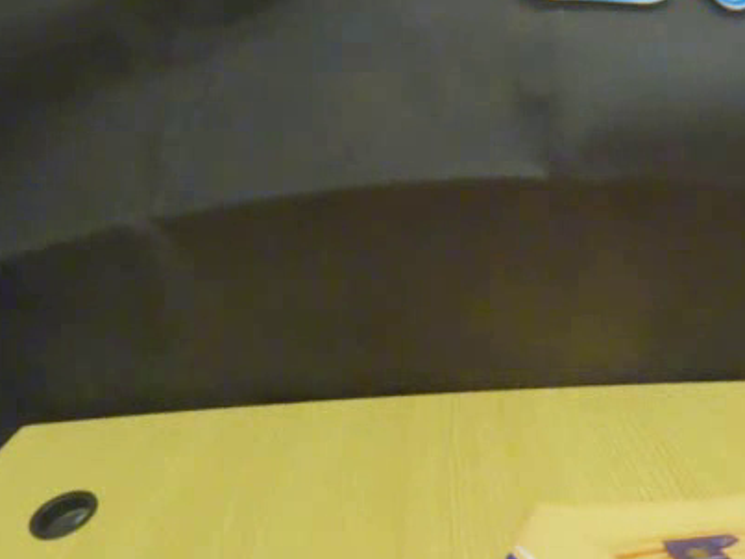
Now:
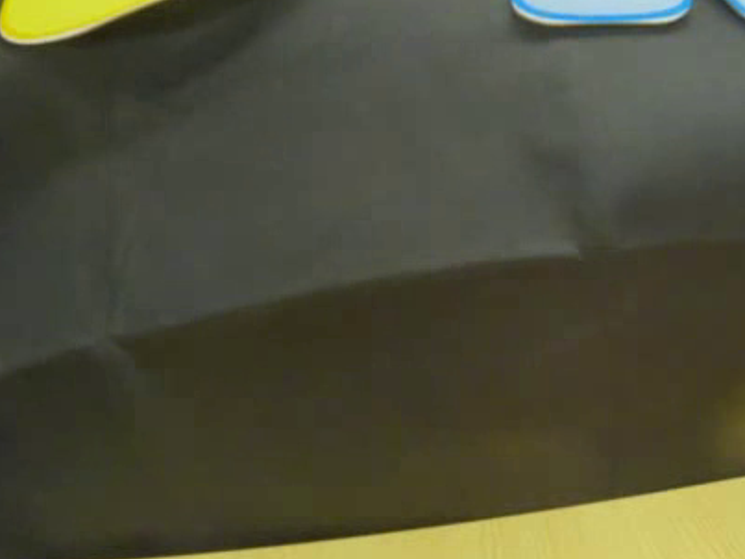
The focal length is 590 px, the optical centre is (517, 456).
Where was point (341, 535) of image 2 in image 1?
[321, 403]
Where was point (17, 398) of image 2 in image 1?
[52, 273]
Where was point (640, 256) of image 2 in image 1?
[599, 187]
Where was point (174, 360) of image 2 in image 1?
[201, 242]
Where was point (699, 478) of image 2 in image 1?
[634, 381]
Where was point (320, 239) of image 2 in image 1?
[338, 152]
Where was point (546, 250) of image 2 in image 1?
[521, 175]
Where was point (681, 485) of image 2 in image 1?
[617, 385]
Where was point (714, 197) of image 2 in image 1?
[668, 145]
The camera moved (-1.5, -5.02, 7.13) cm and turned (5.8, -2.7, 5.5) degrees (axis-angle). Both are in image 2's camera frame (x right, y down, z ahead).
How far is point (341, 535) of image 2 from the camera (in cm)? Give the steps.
Same point in image 1: (321, 403)
Lens distortion: too large to triangulate
Estimated depth ≈ 39.6 cm
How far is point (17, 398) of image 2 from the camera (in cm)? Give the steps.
Same point in image 1: (52, 273)
Lens distortion: too large to triangulate
Estimated depth ≈ 31.5 cm
